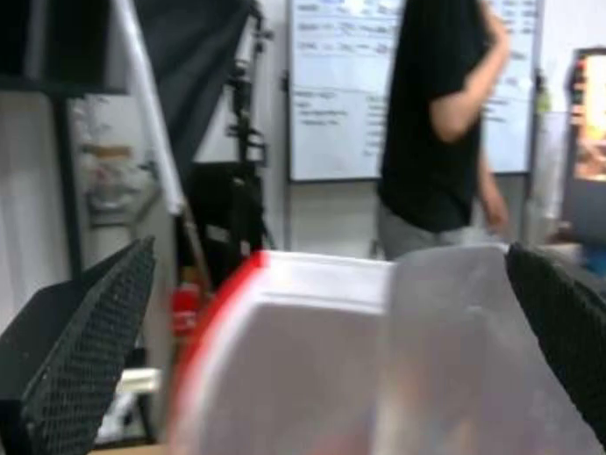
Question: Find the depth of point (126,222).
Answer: 158.2 cm

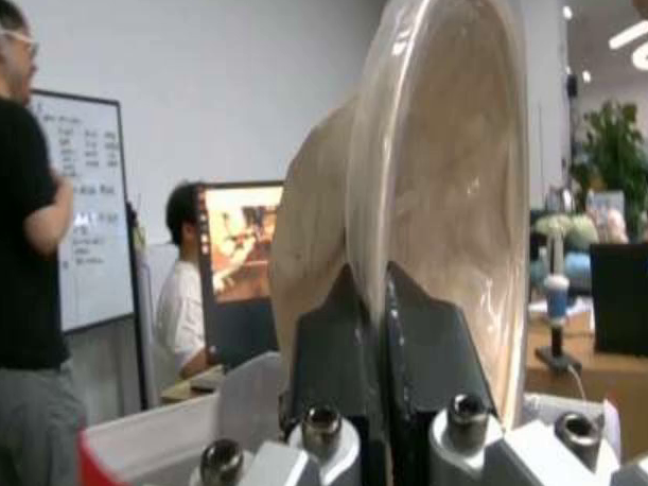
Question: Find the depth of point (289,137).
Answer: 400.6 cm

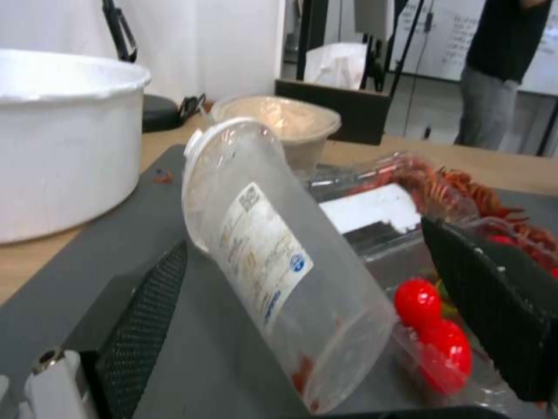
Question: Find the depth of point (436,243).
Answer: 11.0 cm

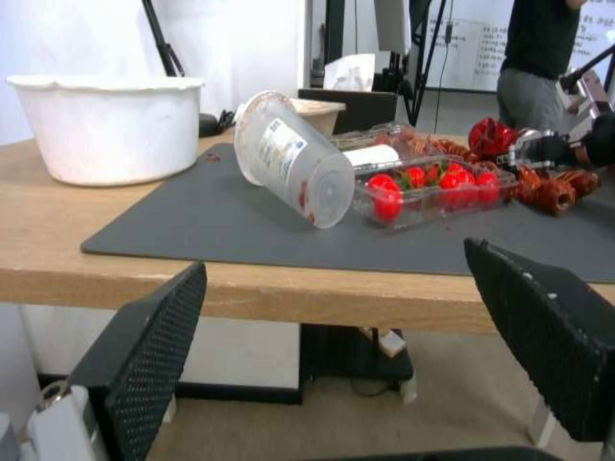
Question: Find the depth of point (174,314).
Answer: 9.4 cm

